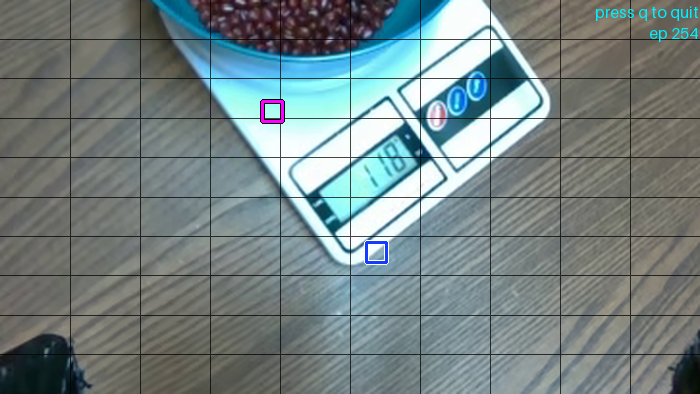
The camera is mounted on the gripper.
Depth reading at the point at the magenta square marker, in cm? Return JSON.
{"value_cm": 32.6}
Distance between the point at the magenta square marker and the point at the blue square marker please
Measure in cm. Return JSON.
{"value_cm": 9.4}
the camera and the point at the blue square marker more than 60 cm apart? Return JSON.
{"value": false}
